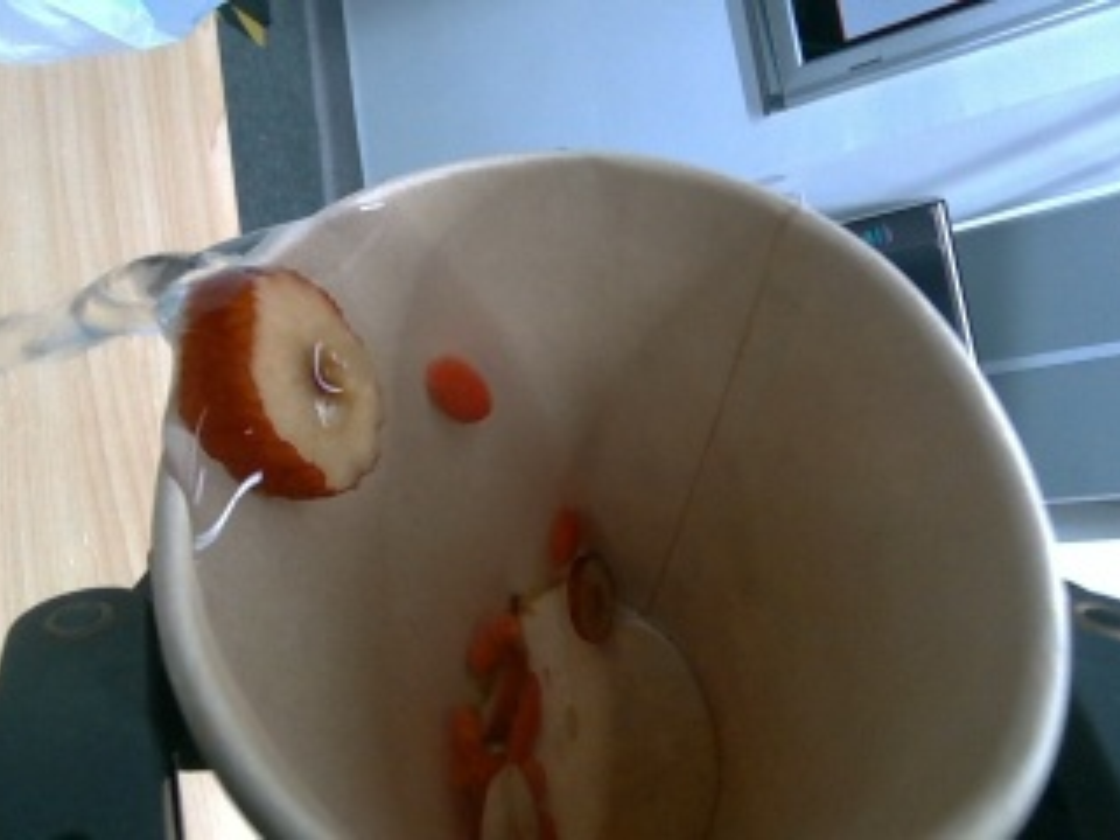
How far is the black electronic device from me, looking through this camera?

1492 millimeters.

